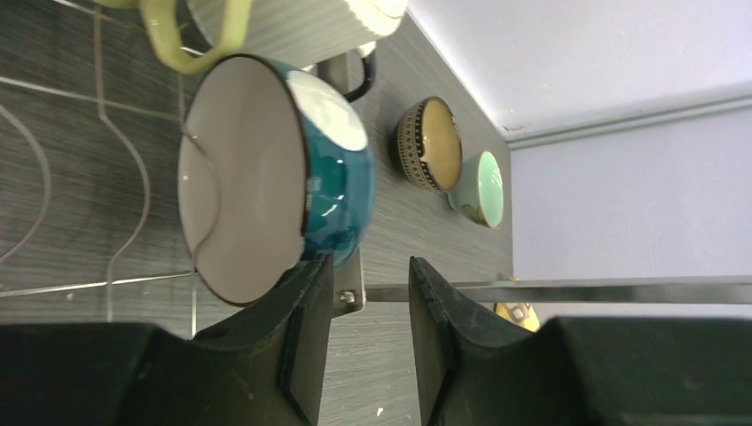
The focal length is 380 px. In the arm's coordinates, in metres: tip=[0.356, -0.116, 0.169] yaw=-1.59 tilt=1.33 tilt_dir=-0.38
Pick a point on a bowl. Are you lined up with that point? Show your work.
Bowl: at (426, 142)
Where the gripper would land if it went straight down: (166, 281)
Gap right in the picture ≈ 0.219 m
Gap up in the picture ≈ 0.162 m
Picture right, in the arm's axes = (cos(yaw), sin(yaw)) = (cos(-1.59), sin(-1.59)) = (-0.019, -1.000)
Picture up, in the arm's axes = (-sin(yaw), cos(yaw)) = (1.000, -0.019)
Move = gap right · picture right + gap up · picture up = 0.219 · (-0.019, -1.000) + 0.162 · (1.000, -0.019) = (0.158, -0.222) m
Target = tip + move = (0.356, -0.116) + (0.158, -0.222) = (0.514, -0.338) m
Distance to move = √(0.158² + (-0.222)²) = 0.272 m
Lined up (within 0.02 m)? 0.272 ≥ 0.02, so no
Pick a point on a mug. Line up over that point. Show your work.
Mug: at (476, 195)
Where the gripper would land if it went straight down: (166, 281)
Gap right in the picture ≈ 0.375 m
Gap up in the picture ≈ 0.146 m
Picture right, in the arm's axes = (cos(yaw), sin(yaw)) = (cos(-1.59), sin(-1.59)) = (-0.019, -1.000)
Picture up, in the arm's axes = (-sin(yaw), cos(yaw)) = (1.000, -0.019)
Move = gap right · picture right + gap up · picture up = 0.375 · (-0.019, -1.000) + 0.146 · (1.000, -0.019) = (0.139, -0.378) m
Target = tip + move = (0.356, -0.116) + (0.139, -0.378) = (0.495, -0.494) m
Distance to move = √(0.139² + (-0.378)²) = 0.403 m
Lined up to begin with (within 0.02 m)? 0.403 ≥ 0.02, so no
